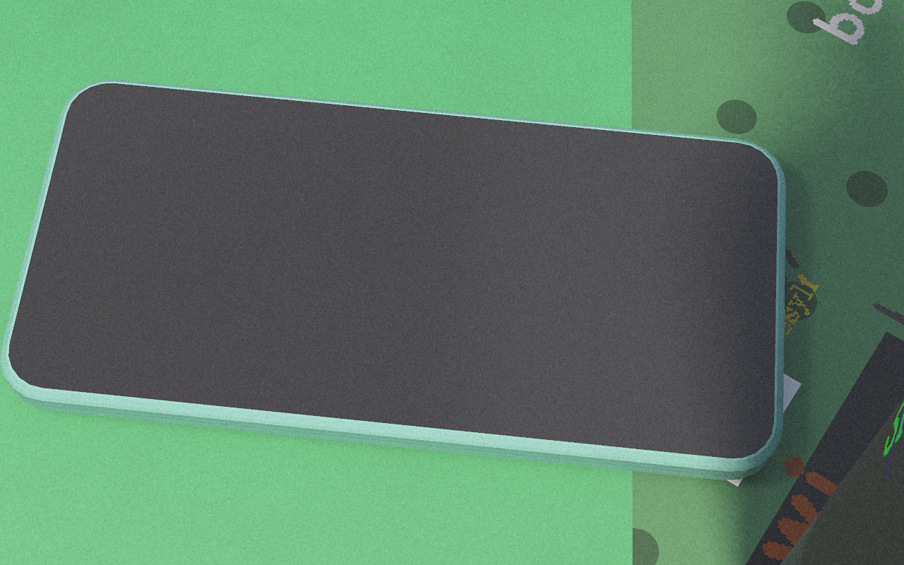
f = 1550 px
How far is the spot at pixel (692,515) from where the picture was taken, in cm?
about 28.8cm
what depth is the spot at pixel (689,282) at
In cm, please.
about 29.9cm
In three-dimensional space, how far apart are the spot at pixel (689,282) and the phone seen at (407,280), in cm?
about 5.5cm
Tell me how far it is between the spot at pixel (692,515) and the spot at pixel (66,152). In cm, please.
about 14.2cm
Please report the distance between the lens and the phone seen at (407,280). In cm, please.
about 29.9cm
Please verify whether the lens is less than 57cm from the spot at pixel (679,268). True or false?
true
